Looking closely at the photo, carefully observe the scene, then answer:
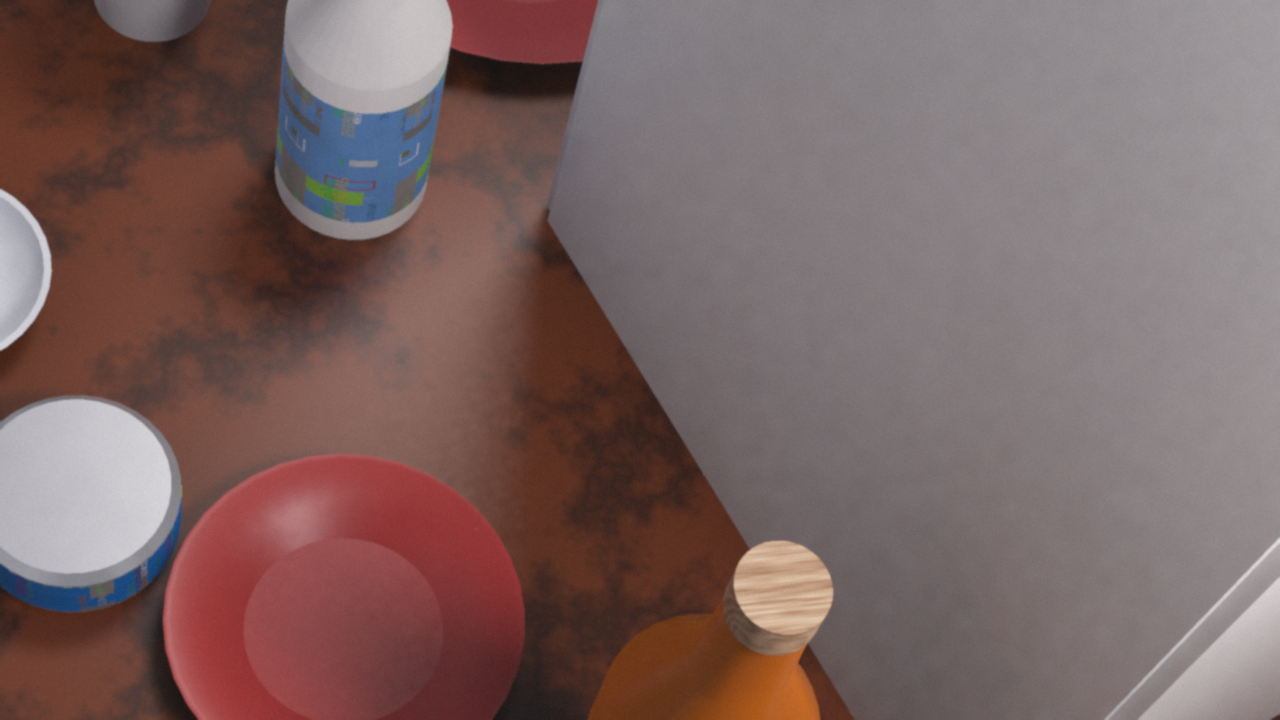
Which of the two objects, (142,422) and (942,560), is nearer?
(942,560)

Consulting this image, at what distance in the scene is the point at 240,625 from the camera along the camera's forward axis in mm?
1016

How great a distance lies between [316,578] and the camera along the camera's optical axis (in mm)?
1031

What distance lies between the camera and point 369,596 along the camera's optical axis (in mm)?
1031

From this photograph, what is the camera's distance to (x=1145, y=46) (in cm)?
68.4

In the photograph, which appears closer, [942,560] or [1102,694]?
[1102,694]

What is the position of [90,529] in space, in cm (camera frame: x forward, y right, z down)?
(99.2, -21.9, 6.8)

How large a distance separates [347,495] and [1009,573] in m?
0.304

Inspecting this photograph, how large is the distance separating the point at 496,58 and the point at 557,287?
0.113 m

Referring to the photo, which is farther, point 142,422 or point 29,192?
point 29,192

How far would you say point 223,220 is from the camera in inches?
43.61

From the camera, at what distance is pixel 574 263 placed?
112.6 centimetres

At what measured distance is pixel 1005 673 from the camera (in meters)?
0.906

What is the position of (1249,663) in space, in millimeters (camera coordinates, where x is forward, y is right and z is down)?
(871, 213, 106)

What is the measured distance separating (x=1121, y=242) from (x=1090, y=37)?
6.4 cm

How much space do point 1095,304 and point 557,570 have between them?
36.1 cm

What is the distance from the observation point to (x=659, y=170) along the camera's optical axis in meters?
1.004
